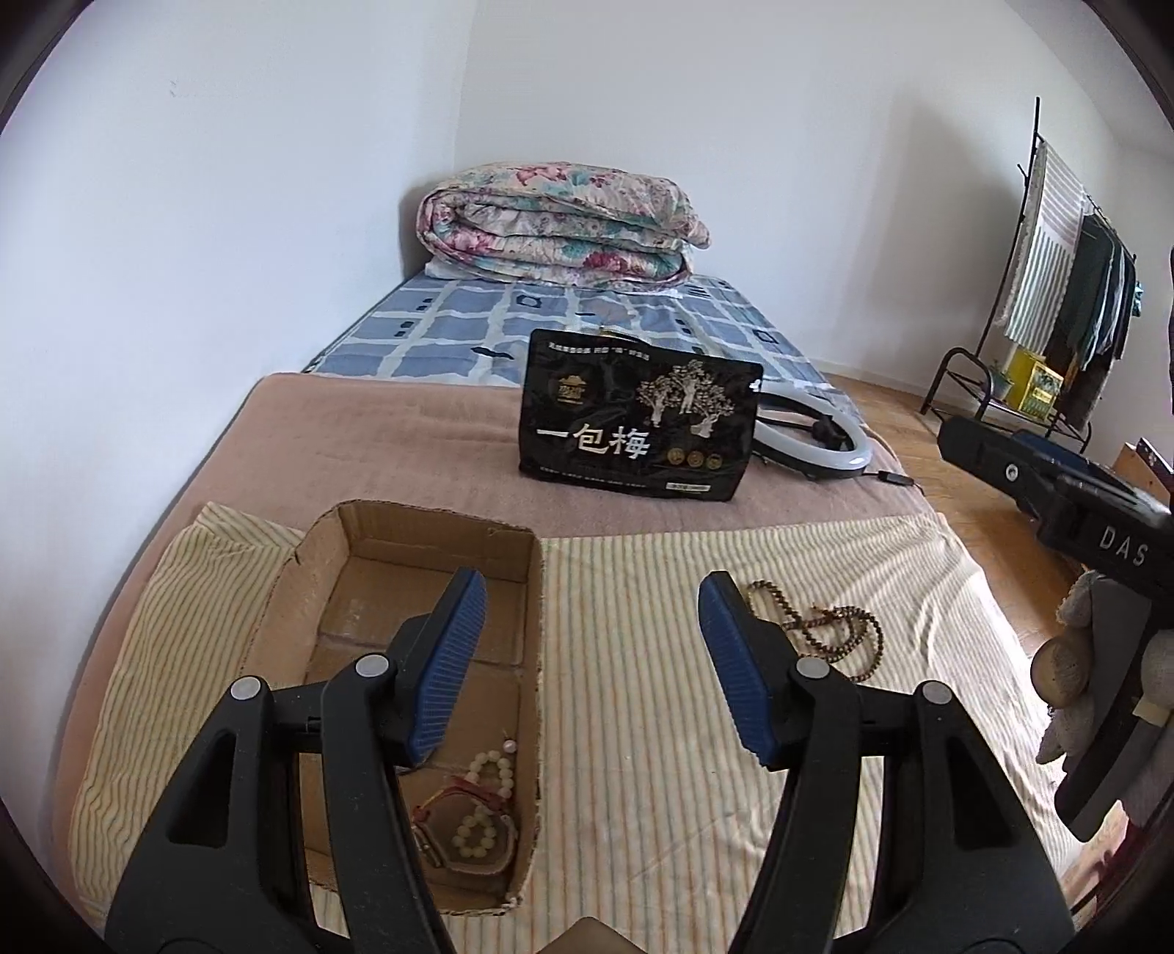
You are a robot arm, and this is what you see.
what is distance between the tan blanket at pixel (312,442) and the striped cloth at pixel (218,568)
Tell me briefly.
roughly 20.1 cm
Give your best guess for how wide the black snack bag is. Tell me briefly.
About 14.8 cm across.
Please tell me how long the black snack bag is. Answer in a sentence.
I make the black snack bag about 23.2 cm.
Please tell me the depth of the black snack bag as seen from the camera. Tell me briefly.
44.2 cm.
